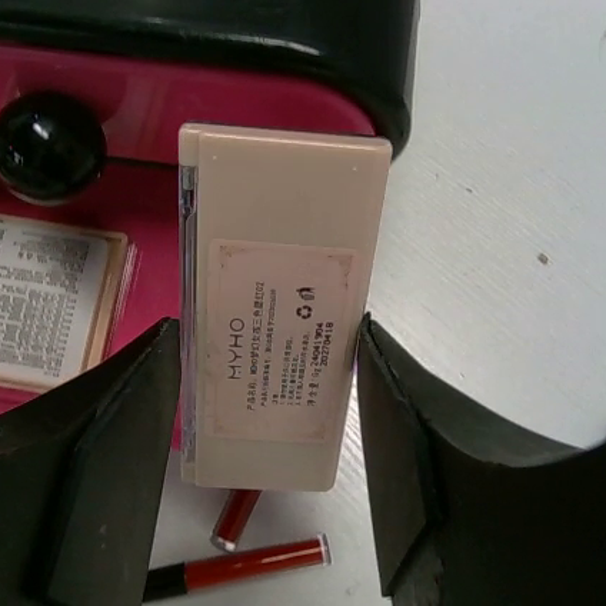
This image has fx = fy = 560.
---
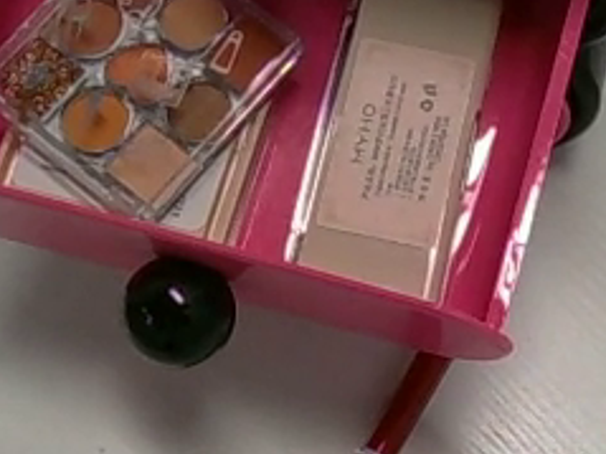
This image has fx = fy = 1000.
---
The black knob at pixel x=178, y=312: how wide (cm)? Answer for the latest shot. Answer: Approximately 2.8 centimetres
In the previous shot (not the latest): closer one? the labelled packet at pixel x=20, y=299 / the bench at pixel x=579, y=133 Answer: The labelled packet
